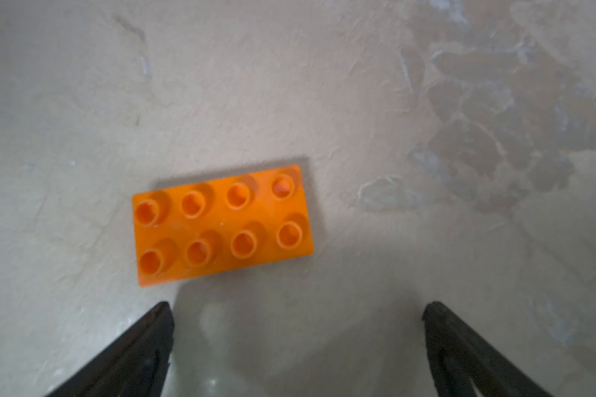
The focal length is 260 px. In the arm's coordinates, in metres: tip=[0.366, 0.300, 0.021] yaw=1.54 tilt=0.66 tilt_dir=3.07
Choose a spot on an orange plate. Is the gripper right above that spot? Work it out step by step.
Orange plate: pixel (211, 227)
Where the gripper would land: (300, 316)
Error right in the image ≈ -0.033 m
Error up in the image ≈ 0.032 m
Image right, in the arm's axes = (cos(yaw), sin(yaw)) = (cos(1.54), sin(1.54)) = (0.031, 1.000)
Image up, in the arm's axes = (-sin(yaw), cos(yaw)) = (-1.000, 0.031)
Move = error right * image right + error up * image up = -0.033 * (0.031, 1.000) + 0.032 * (-1.000, 0.031) = (-0.033, -0.032) m
Target = tip + move = (0.366, 0.300) + (-0.033, -0.032) = (0.333, 0.268) m
Distance to move = sqrt((-0.033)^2 + (-0.032)^2) = 0.046 m
Lined up (within 0.02 m)? 0.046 >= 0.02, so no
